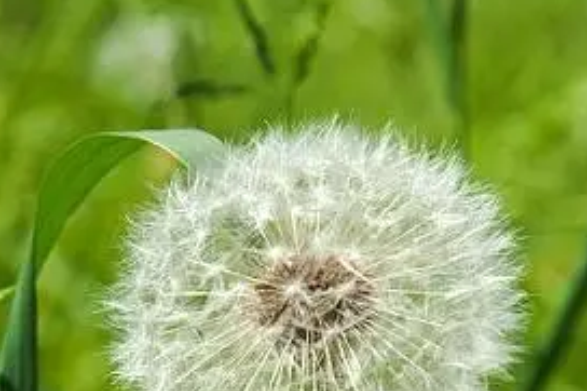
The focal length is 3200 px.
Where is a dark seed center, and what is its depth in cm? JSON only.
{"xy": [311, 299], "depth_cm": 36.5}
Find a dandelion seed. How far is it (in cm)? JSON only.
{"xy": [316, 309], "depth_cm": 36.5}
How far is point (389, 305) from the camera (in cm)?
36.6
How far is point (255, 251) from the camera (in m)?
0.37
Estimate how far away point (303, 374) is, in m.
0.36
